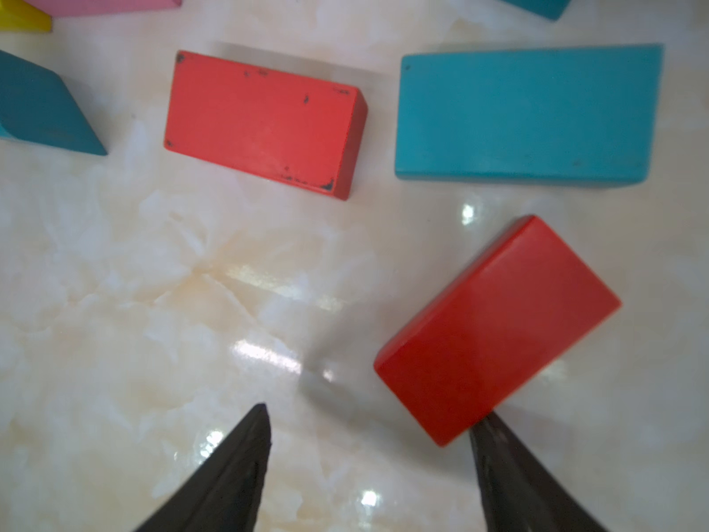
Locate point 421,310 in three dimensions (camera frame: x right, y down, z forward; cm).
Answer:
(2.2, 1.3, 9.6)

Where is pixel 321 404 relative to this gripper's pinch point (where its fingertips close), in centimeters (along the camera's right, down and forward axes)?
(-1.8, 0.0, 1.5)

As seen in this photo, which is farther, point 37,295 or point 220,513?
point 37,295

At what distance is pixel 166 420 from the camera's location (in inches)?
5.13

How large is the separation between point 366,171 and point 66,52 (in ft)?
0.439

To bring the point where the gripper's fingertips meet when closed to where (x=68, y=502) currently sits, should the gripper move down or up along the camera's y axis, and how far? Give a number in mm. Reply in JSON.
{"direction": "down", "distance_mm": 56}

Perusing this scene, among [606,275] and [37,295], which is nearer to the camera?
[606,275]

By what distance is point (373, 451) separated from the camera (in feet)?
0.357

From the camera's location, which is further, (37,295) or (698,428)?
(37,295)

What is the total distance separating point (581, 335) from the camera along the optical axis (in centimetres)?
7.4

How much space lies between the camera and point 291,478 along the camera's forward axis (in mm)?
118

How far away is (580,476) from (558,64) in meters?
0.113

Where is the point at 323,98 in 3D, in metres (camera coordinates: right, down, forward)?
(-0.009, -0.045, 0.085)

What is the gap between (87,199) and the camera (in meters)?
0.129

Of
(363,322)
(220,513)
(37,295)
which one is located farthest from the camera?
(37,295)

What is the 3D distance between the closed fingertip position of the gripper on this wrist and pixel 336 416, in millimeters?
19

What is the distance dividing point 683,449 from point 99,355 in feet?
0.702

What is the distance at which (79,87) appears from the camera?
0.406 feet

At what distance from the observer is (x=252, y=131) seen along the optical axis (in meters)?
0.091

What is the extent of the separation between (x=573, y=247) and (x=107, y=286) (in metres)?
0.176

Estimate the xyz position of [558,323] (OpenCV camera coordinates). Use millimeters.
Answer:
(53, 14, 75)

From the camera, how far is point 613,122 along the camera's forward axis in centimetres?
6.8

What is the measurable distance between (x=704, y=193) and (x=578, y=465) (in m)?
0.083

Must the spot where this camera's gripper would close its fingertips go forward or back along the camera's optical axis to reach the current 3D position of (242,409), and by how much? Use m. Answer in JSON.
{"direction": "forward", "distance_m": 0.024}

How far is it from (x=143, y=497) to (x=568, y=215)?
0.196 meters

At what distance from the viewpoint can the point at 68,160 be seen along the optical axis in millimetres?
129

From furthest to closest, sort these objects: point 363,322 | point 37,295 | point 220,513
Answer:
1. point 37,295
2. point 363,322
3. point 220,513
